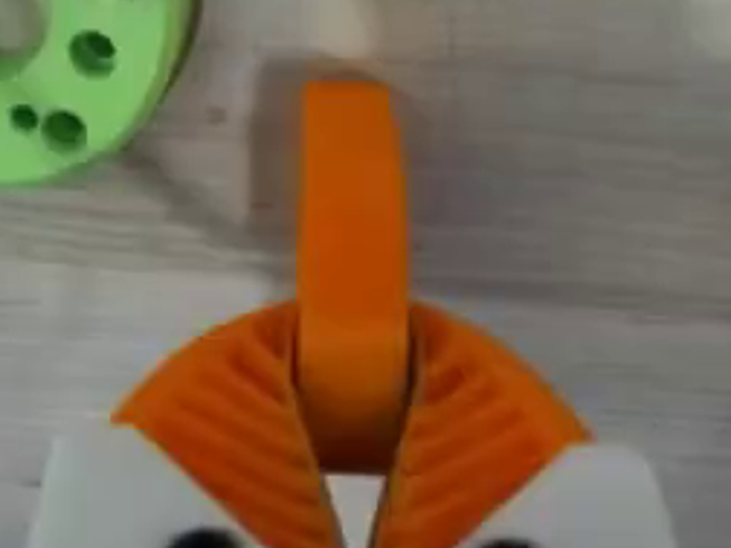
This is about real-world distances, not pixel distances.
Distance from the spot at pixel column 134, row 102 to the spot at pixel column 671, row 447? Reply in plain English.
Looks like 170 millimetres.
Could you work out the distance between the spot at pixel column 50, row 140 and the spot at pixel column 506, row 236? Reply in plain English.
About 108 millimetres.
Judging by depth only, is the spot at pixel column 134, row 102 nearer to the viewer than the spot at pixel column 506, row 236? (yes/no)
Yes.
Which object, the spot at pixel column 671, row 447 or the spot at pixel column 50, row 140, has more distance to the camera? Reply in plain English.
The spot at pixel column 671, row 447, by depth.
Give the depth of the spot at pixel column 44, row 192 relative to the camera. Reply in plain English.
Estimated at 255 millimetres.
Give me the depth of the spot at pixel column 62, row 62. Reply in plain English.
Roughly 218 millimetres from the viewpoint.
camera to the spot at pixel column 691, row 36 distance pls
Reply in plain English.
It's about 233 millimetres away.
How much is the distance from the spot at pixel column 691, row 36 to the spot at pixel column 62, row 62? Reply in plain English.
That's roughly 134 millimetres.
